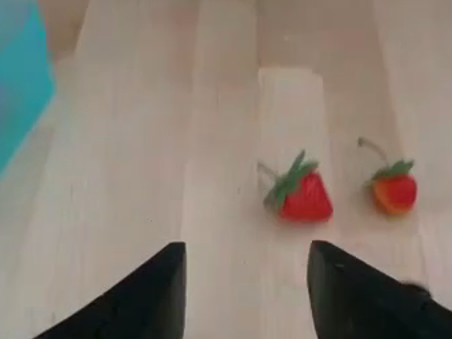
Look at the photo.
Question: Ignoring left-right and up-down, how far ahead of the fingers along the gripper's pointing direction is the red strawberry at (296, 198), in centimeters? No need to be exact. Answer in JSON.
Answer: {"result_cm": 13}

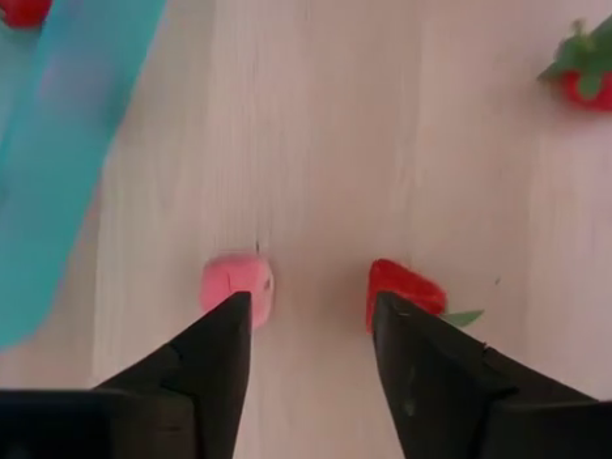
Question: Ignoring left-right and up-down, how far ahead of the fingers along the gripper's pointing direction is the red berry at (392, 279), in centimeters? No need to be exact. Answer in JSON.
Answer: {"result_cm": 5}

